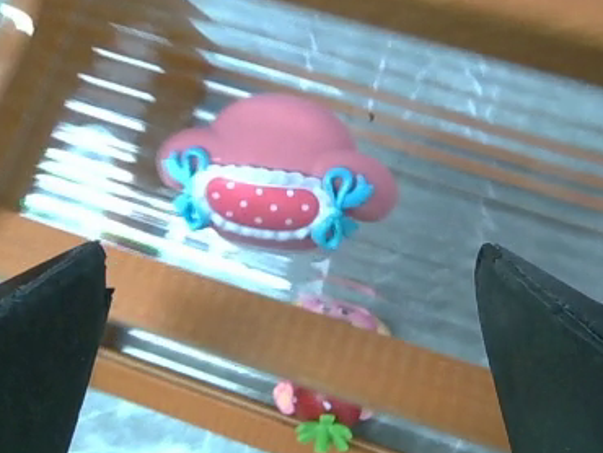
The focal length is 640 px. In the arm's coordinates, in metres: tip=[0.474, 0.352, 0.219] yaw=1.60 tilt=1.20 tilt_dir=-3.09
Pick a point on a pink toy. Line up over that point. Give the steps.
Pink toy: pixel (276, 176)
Where the gripper would land: (289, 260)
Offset right in the image: about -0.003 m
Offset up in the image: about 0.016 m
Image right, in the arm's axes = (cos(yaw), sin(yaw)) = (cos(1.60), sin(1.60)) = (-0.029, 1.000)
Image up, in the arm's axes = (-sin(yaw), cos(yaw)) = (-1.000, -0.029)
Move = offset right * image right + offset up * image up = -0.003 * (-0.029, 1.000) + 0.016 * (-1.000, -0.029) = (-0.016, -0.003) m
Goal = tip + move = (0.474, 0.352) + (-0.016, -0.003) = (0.458, 0.349) m
Length of the move = sqrt((-0.016)^2 + (-0.003)^2) = 0.016 m
Already lined up (within 0.02 m)? 0.016 < 0.02, so yes
